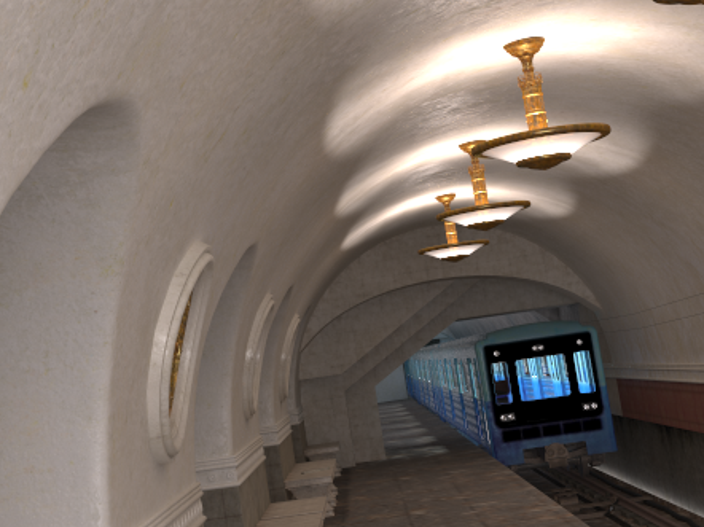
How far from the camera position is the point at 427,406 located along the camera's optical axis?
49471mm

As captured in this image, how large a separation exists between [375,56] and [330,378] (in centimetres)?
1781

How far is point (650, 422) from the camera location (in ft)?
77.4

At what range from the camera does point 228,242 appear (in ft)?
30.0

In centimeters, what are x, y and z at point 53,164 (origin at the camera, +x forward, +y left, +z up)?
(532, 114, 38)

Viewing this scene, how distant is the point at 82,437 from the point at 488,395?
19827mm

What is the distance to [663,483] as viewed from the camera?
23.4m

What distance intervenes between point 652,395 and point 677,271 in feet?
15.8

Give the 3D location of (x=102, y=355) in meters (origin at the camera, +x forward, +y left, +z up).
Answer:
(6.04, 1.07, -0.40)

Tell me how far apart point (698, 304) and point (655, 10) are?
9.08m

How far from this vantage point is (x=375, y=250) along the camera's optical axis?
24.8m

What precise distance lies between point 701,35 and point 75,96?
6.89 meters

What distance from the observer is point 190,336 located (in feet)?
27.1

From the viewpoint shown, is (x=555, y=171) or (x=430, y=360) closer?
(x=555, y=171)

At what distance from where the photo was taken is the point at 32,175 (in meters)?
5.38

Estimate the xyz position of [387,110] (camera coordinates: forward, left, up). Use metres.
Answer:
(11.18, -0.28, 1.21)

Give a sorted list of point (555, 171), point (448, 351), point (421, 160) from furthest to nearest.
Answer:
point (448, 351), point (555, 171), point (421, 160)

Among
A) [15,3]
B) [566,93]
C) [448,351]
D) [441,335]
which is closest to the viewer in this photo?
[15,3]

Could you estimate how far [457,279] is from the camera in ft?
86.6

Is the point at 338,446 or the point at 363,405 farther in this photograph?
the point at 363,405

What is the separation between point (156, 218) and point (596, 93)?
23.3 feet

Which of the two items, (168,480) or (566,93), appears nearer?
(168,480)

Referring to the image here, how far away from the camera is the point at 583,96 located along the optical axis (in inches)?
503
